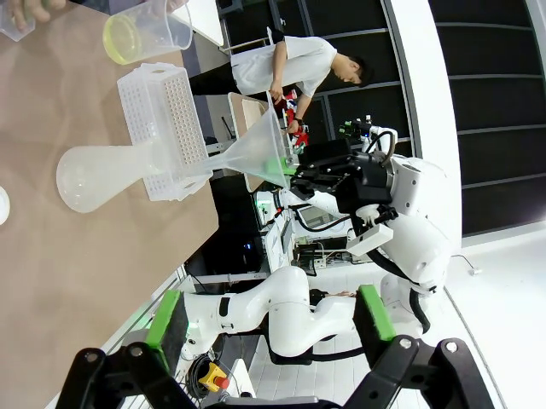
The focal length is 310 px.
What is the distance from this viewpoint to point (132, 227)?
54.9 cm

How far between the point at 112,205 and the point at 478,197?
5402 mm

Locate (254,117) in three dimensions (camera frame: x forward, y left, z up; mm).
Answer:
(2136, 124, 667)

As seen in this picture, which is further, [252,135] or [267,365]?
[267,365]

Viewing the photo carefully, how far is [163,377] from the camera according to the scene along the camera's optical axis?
0.08 meters

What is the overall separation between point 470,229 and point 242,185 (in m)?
4.40

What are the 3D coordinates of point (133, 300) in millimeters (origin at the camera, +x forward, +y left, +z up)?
(509, 253, -164)

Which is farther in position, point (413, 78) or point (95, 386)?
point (413, 78)

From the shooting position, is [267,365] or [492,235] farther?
[492,235]

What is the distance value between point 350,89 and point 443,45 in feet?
5.68

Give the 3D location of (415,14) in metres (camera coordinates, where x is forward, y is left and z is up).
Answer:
(3.736, -2.220, 3.050)

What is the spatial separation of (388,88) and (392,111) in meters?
0.38

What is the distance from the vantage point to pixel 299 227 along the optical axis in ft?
9.30

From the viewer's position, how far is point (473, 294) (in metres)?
3.31

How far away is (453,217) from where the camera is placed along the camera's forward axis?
4.47 meters

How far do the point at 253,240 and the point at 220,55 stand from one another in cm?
282.6

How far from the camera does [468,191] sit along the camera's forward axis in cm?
439.2

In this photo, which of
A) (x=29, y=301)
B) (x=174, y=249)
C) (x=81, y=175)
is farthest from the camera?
(x=174, y=249)

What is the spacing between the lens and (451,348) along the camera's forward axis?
0.304 feet

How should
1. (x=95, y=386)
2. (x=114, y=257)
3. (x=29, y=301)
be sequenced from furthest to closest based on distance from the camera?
(x=114, y=257) > (x=29, y=301) > (x=95, y=386)

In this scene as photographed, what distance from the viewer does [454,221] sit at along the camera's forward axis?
448.4 centimetres

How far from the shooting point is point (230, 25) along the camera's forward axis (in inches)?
176.94

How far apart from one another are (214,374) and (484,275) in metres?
4.22
